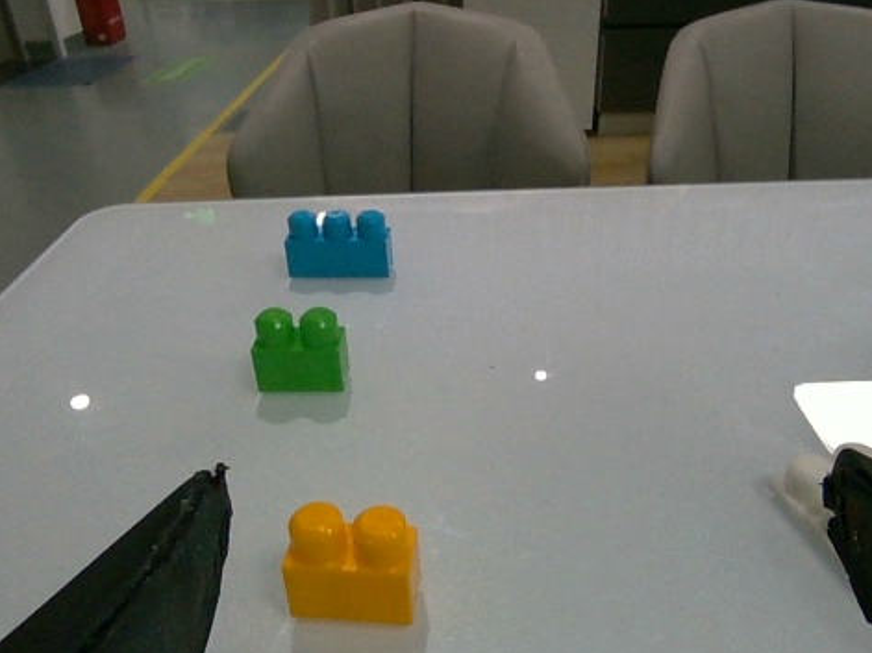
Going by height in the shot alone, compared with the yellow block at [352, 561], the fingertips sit higher.
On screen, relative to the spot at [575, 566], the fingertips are higher.
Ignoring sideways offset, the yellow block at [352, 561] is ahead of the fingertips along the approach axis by 17.0 centimeters.
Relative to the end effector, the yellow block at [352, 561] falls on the left.
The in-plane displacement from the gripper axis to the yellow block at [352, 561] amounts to 5.2 centimeters to the left and 21.8 centimeters down.
